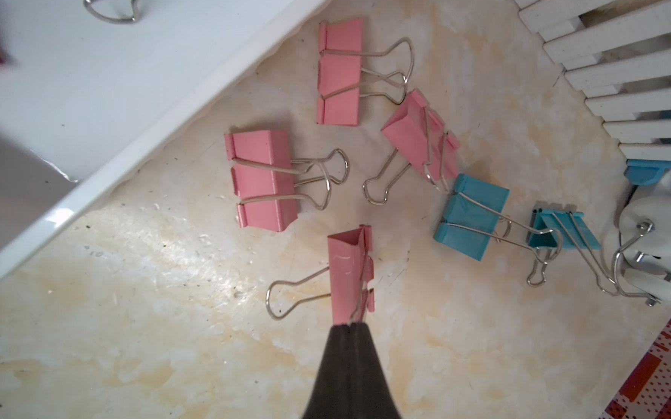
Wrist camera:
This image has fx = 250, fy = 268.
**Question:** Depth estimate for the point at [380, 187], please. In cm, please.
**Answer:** Roughly 17.7 centimeters from the viewpoint.

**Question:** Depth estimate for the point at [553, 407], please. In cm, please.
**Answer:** Roughly 27.8 centimeters from the viewpoint.

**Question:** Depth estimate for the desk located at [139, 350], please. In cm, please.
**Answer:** Roughly 16.2 centimeters from the viewpoint.

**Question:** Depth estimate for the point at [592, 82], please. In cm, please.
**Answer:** Roughly 17.9 centimeters from the viewpoint.

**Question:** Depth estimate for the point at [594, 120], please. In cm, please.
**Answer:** Roughly 20.9 centimeters from the viewpoint.

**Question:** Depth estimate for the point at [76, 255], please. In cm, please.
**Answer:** Roughly 14.4 centimeters from the viewpoint.

